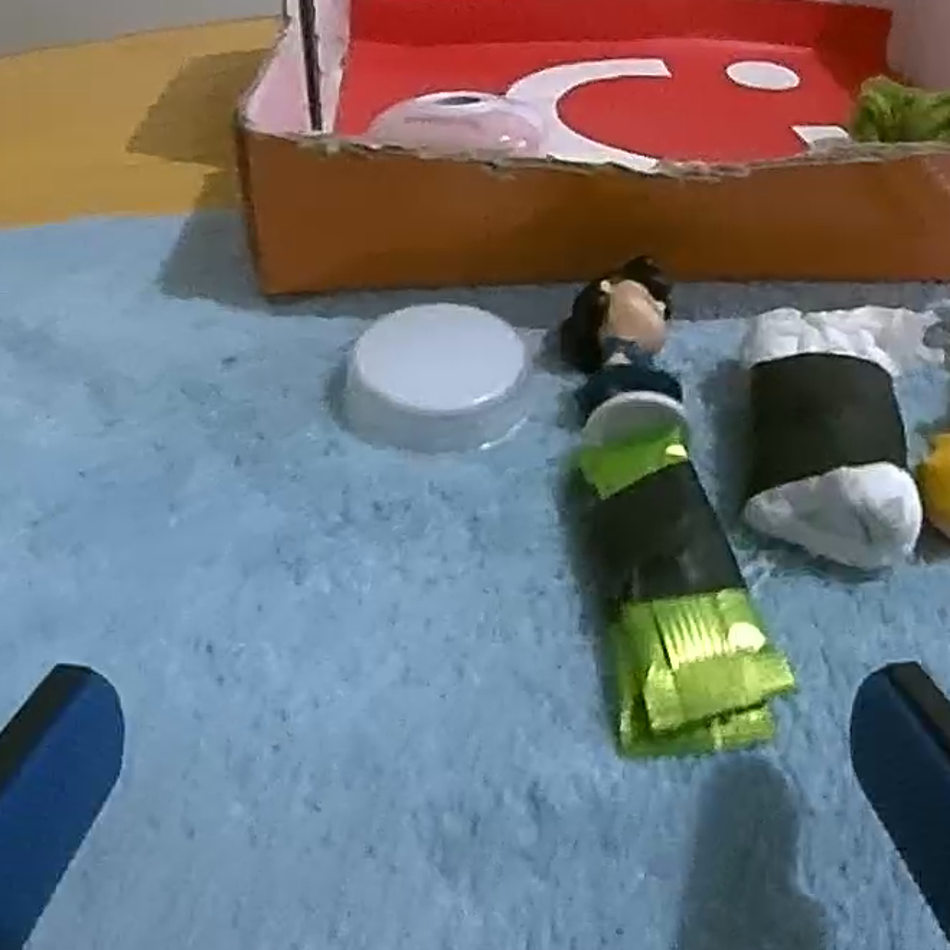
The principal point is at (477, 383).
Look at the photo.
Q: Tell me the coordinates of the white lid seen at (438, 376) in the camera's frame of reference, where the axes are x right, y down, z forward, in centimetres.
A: (-0.9, -0.9, 17.9)
